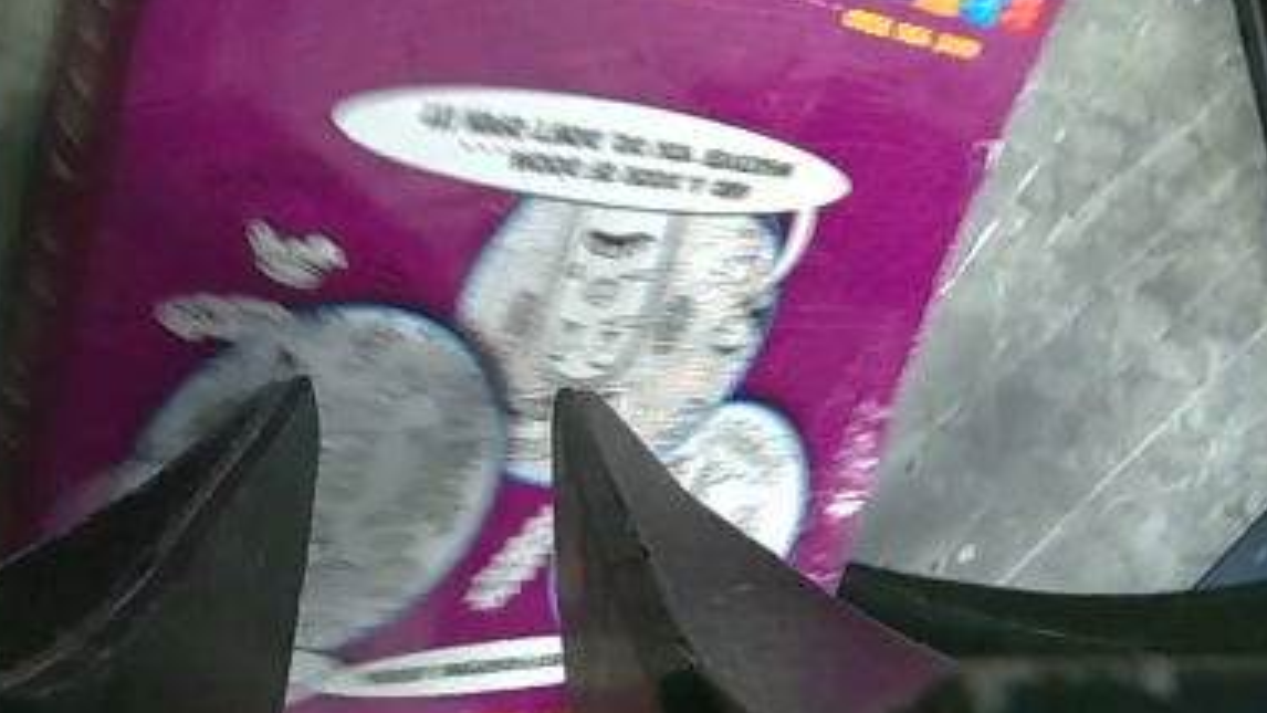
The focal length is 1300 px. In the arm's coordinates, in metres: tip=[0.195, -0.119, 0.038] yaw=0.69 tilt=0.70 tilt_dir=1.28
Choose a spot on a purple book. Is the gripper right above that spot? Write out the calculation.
Purple book: pixel (456, 117)
Spot straight below the gripper: (390, 379)
Offset right in the image ~ 0.009 m
Offset up in the image ~ 0.031 m
Image right, in the arm's axes = (cos(yaw), sin(yaw)) = (cos(0.69), sin(0.69)) = (0.771, 0.637)
Image up, in the arm's axes = (-sin(yaw), cos(yaw)) = (-0.637, 0.771)
Move = offset right * image right + offset up * image up = 0.009 * (0.771, 0.637) + 0.031 * (-0.637, 0.771) = (-0.013, 0.030) m
New position = tip + move = (0.195, -0.119) + (-0.013, 0.030) = (0.182, -0.089) m
Length of the move = sqrt((-0.013)**2 + 0.030**2) = 0.033 m
Lined up (within 0.02 m)? 0.033 >= 0.02, so no
